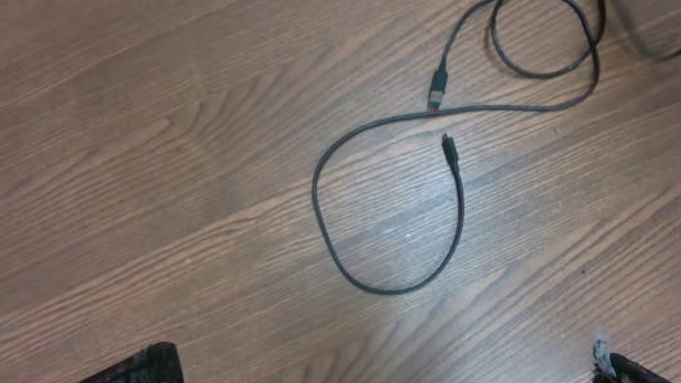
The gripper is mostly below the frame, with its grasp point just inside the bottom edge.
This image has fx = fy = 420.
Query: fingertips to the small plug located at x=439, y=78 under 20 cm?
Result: No
